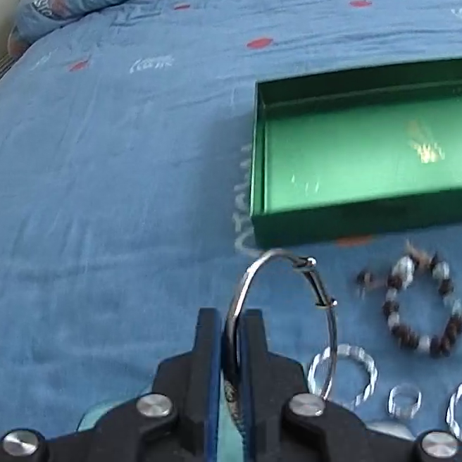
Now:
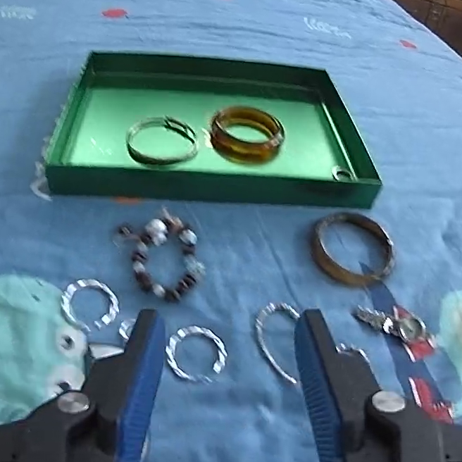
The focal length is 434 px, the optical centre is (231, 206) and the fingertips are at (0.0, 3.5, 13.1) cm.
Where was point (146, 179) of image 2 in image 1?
[368, 212]
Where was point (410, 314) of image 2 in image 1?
out of view
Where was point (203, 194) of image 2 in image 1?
[436, 217]
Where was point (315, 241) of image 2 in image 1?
out of view
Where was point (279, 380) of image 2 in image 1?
out of view
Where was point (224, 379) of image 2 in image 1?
out of view
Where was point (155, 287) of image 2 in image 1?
[420, 341]
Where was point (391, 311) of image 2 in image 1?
out of view
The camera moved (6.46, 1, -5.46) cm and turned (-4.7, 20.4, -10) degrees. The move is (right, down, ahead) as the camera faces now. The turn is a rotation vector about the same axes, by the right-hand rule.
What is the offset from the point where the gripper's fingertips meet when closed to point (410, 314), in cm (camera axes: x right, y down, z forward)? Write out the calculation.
In image 1: out of view, so can't triangulate
Estimated depth ≈ 32.6 cm
Right of the camera ≈ 14.7 cm
Down from the camera ≈ 8.9 cm
Offset = (right, down, depth) - fingertips = (14.7, 8.9, 32.6) - (0.0, 3.5, 13.1) = (14.7, 5.4, 19.5) cm
Between the fingers? no
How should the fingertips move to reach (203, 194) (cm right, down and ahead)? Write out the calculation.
In image 1: (436, 217)
Lens distortion: too large to triangulate
Estimated depth ≈ 36.7 cm
Right of the camera = (x - centre x) × depth / focal length = (203 - 231) × 36.7 / 434 = -2.4 cm
Down from the camera = (y - centre y) × depth / focal length = (194 - 206) × 36.7 / 434 = -1.0 cm
Offset = (right, down, depth) - fingertips = (-2.4, -1.0, 36.7) - (0.0, 3.5, 13.1) = (-2.4, -4.5, 23.6) cm
Between the fingers? no
